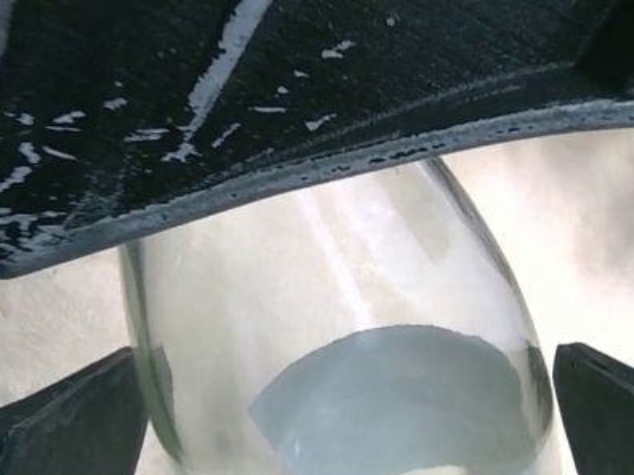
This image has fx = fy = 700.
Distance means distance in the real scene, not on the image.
The distance from pixel (44, 331) to pixel (553, 168) is 27.0 cm.
The camera is separated from pixel (553, 168) by 38.2 cm.
From where the picture was taken, pixel (224, 179) is about 8.5 cm away.
In the comparison between pixel (44, 331) and pixel (298, 155), the closer to the camera is pixel (298, 155).
Pixel (596, 103) appears at a camera distance of 7.2 cm.
The z-distance from the camera to pixel (349, 18) is 7.3 cm.
